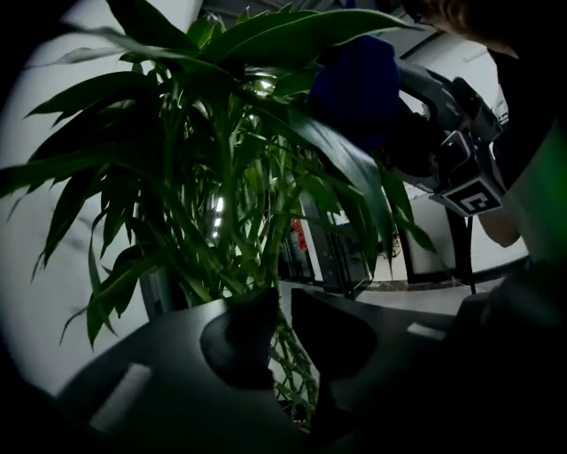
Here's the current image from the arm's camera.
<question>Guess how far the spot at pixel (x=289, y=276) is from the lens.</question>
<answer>About 467.0 centimeters</answer>
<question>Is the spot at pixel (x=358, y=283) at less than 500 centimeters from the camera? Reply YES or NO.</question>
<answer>YES</answer>
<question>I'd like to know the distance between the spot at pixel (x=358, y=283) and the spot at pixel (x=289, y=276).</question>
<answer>About 281.2 centimeters</answer>
